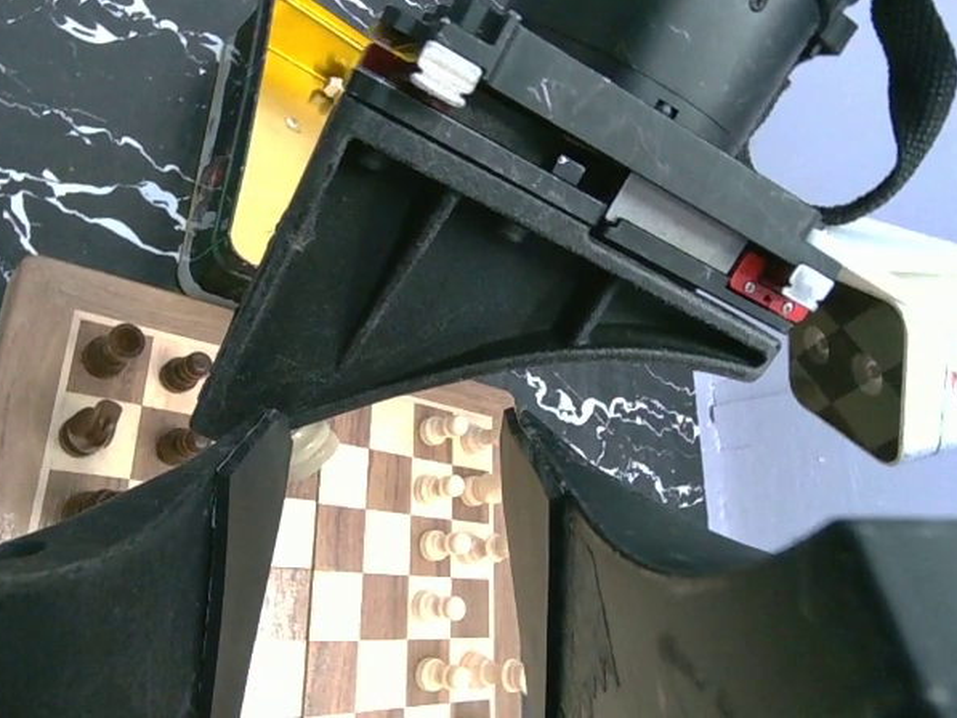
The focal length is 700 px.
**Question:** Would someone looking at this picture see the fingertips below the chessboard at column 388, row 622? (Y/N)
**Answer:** N.

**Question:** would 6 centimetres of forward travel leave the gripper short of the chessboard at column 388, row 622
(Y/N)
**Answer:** N.

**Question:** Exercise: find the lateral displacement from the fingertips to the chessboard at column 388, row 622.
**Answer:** 0.4 inches to the left.

